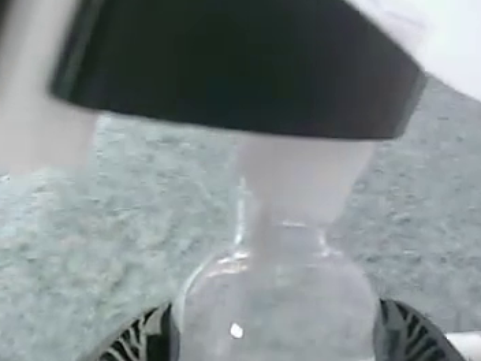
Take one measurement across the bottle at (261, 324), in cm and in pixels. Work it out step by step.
Physical size ≈ 3.9 cm
Endpoints: (175, 324), (376, 324)
Size in pixels = 376 − 175 = 201 px
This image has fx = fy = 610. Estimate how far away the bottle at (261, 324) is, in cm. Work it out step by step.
Depth = focal length × physical size ÷ size in pixels = 610 × 3.9 ÷ 201 = 11.8 cm
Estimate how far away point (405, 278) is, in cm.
31.5
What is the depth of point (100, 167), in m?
0.364
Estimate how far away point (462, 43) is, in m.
0.508
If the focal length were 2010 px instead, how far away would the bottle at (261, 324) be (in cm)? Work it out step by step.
Depth = focal length × physical size ÷ size in pixels = 2010 × 3.9 ÷ 201 = 39.0 cm
